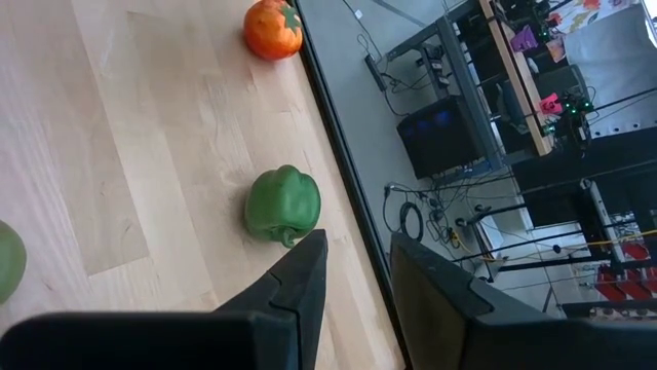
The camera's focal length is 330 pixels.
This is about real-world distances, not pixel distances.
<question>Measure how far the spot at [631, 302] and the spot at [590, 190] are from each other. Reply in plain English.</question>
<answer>The spot at [631, 302] and the spot at [590, 190] sit about 2.57 m from each other.</answer>
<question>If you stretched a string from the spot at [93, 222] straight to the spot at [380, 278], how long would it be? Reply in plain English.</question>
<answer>The spot at [93, 222] and the spot at [380, 278] sit about 0.38 m from each other.</answer>
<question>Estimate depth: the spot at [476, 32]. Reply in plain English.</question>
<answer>The z-distance from the camera to the spot at [476, 32] is 2.54 m.</answer>
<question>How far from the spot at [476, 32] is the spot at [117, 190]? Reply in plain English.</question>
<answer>Going straight from the spot at [117, 190] to the spot at [476, 32] covers 2.86 m.</answer>
